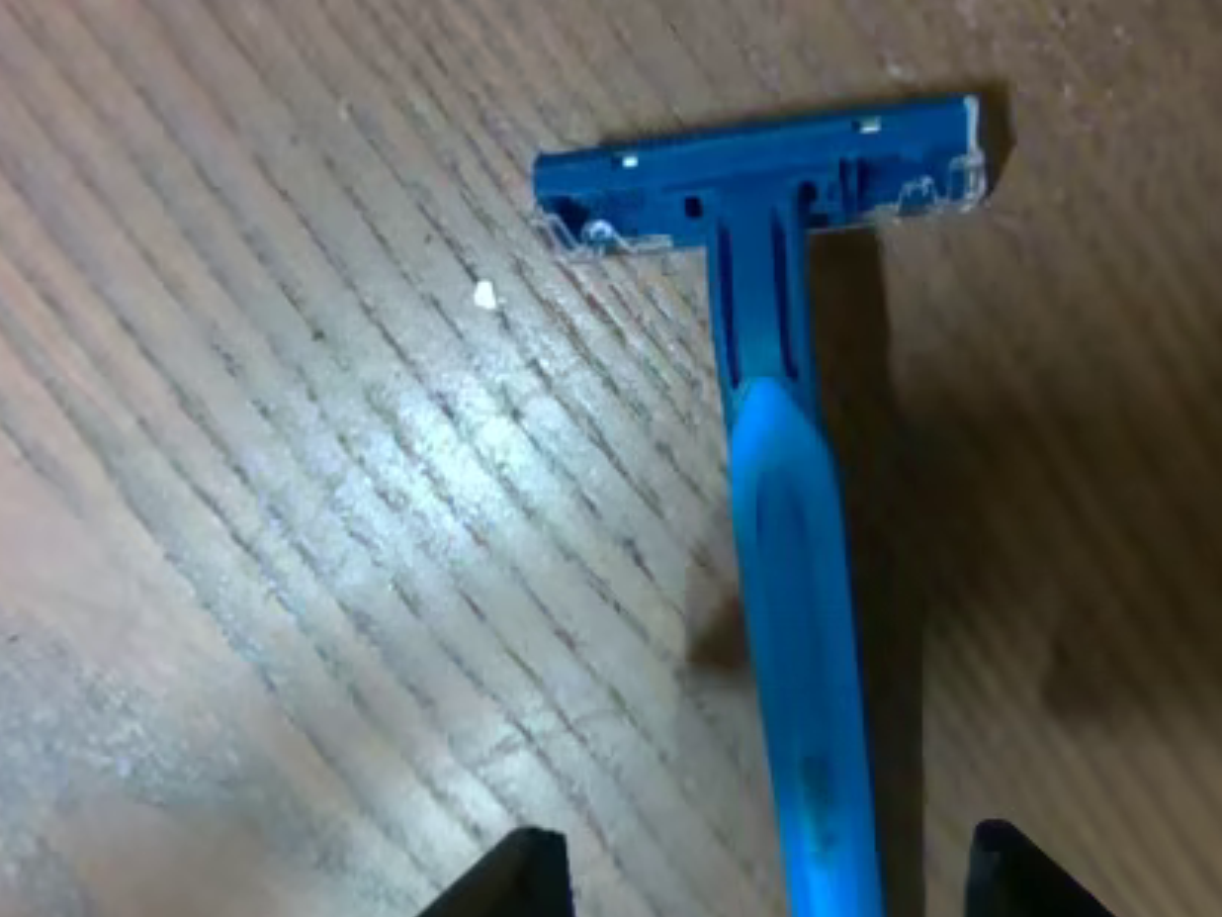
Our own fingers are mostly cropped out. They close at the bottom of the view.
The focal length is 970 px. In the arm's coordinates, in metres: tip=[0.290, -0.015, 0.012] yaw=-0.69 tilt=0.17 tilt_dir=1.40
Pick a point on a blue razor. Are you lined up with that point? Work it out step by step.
Blue razor: pixel (722, 191)
Spot straight below the gripper: (753, 735)
Error right in the picture ≈ -0.004 m
Error up in the picture ≈ 0.064 m
Picture right, in the arm's axes = (cos(yaw), sin(yaw)) = (cos(-0.69), sin(-0.69)) = (0.771, -0.637)
Picture up, in the arm's axes = (-sin(yaw), cos(yaw)) = (0.637, 0.771)
Move = error right × picture right + error up × picture up = -0.004 × (0.771, -0.637) + 0.064 × (0.637, 0.771) = (0.038, 0.052) m
New position = tip + move = (0.290, -0.015) + (0.038, 0.052) = (0.328, 0.037) m
Length of the move = √(0.038² + 0.052²) = 0.064 m
Lined up (within 0.02 m)? 0.064 ≥ 0.02, so no
